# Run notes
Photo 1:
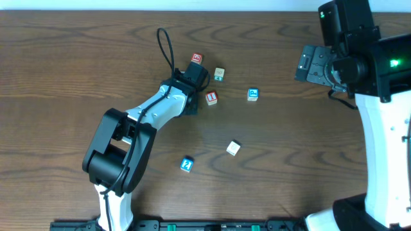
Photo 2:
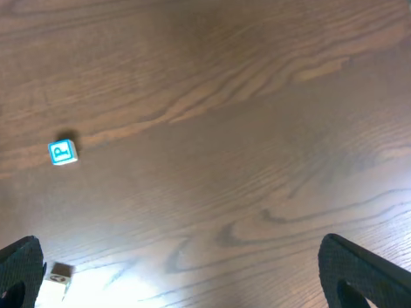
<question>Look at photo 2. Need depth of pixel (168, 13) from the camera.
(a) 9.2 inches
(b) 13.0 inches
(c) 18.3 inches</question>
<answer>(c) 18.3 inches</answer>
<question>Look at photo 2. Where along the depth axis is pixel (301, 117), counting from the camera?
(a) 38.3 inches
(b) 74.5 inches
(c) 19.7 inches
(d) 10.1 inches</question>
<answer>(c) 19.7 inches</answer>
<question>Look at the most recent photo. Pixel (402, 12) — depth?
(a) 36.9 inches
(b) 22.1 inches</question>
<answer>(b) 22.1 inches</answer>
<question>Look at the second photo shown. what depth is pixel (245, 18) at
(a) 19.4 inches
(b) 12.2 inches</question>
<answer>(a) 19.4 inches</answer>
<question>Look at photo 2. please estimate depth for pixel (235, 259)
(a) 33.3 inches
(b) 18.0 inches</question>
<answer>(b) 18.0 inches</answer>
